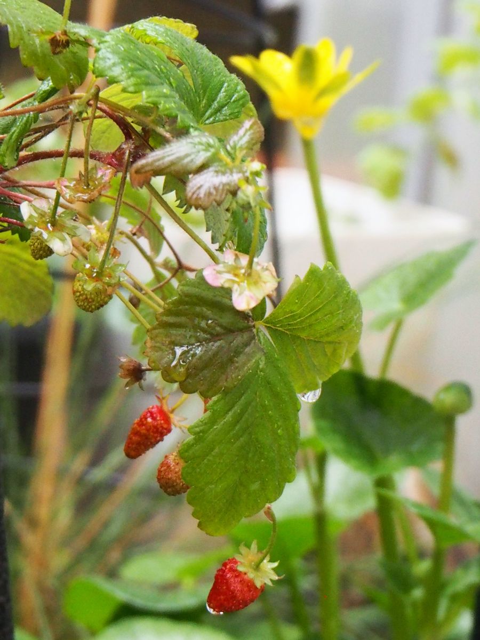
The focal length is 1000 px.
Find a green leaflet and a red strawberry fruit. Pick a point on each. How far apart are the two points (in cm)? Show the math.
Green leaflet: at (243, 447), depth ≈ 21.3 cm
Red strawberry fruit: at (240, 580), depth ≈ 22.5 cm
Offset in the image plane ≈ 3.1 cm
Depth offset = 22.5 - 21.3 = 1.2 cm
Straight-line distance = √(offset in the image plane² + depth offset²) = √(3.1² + 1.2²) = 3.3 cm
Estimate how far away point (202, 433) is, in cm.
21.3
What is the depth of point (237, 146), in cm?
21.2
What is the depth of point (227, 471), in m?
0.214
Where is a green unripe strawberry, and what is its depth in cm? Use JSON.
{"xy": [90, 293], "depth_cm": 21.4}
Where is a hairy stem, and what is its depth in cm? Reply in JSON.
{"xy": [182, 223], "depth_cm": 21.8}
